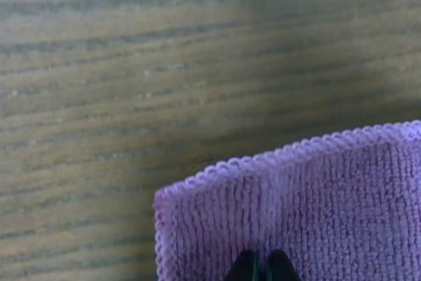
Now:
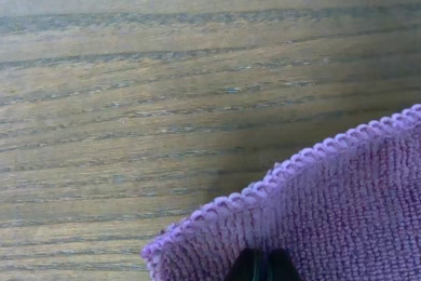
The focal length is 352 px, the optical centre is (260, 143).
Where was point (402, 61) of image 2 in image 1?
[82, 90]
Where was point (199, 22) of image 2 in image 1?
out of view
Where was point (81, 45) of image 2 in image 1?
out of view
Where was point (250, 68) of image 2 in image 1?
out of view
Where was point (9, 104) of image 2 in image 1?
out of view
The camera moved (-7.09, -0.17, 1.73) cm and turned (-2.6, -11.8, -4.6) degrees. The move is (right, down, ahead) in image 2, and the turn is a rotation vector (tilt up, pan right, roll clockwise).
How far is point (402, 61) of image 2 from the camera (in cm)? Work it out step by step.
Match in image 1: (82, 90)
Lens distortion: small
Corrected for the turn = (82, 90) rotated by (2.6, 11.8, 4.6) degrees = (169, 68)
Parallax in x = 169 - 402 = -233 px
Pixels from centre = 169 - 260 = -91 px
Depth = (focal length × move right - pixels from centre × move ahead) / parallax = (352 × (-7.09) - (-91) × 1.73) / (-233) = (-2495.68 - (-157.43)) / (-233) = -2338.25 / (-233) = 10.0 cm
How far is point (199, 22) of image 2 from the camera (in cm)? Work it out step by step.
Match in image 1: out of view, so can't triangulate
Depth by eye ≈ 11.4 cm
